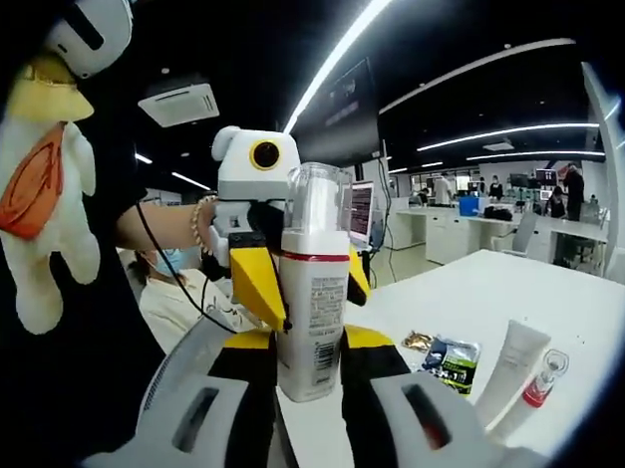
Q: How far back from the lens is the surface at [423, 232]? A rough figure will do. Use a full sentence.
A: Seen from the camera, the surface at [423, 232] lies at a depth of 368cm.
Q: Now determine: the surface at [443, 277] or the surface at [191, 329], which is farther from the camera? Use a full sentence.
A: Depth comparison of the surface at [443, 277] and the surface at [191, 329]: the farther is the surface at [443, 277].
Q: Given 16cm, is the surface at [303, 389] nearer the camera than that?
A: Yes
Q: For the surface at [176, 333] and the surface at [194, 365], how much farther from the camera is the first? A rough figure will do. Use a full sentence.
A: The camera's distance to the surface at [176, 333] is greater than its distance to the surface at [194, 365] by 26cm.
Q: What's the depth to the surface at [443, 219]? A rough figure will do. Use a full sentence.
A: From the lens, the surface at [443, 219] is about 251cm away.
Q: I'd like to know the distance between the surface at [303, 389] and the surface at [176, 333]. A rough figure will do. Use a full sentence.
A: The real-world distance between the surface at [303, 389] and the surface at [176, 333] is approximately 58cm.
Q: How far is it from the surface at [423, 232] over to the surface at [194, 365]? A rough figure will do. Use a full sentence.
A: The distance separating the surface at [423, 232] and the surface at [194, 365] is roughly 417cm.
